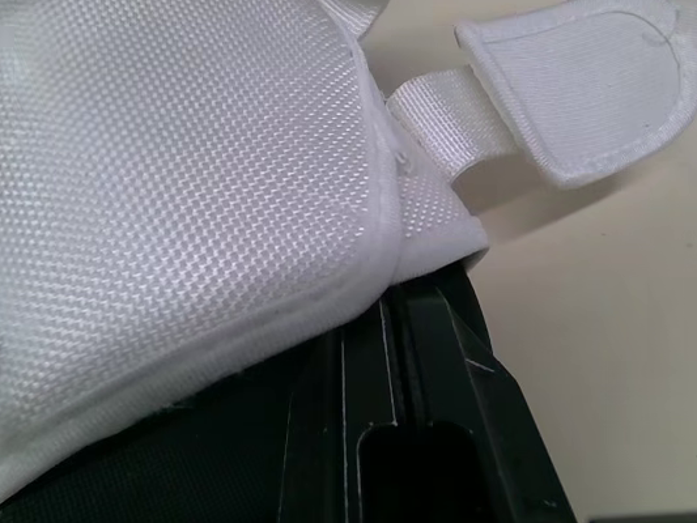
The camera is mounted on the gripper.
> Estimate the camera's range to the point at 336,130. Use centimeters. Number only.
8.2
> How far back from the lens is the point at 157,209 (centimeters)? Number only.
7.1
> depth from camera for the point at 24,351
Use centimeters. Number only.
6.7
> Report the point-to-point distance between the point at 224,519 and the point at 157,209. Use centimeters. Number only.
4.4
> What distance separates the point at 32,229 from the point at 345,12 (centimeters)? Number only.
7.9
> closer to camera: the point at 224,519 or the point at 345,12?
point at 224,519
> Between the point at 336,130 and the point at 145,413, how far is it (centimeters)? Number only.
5.1
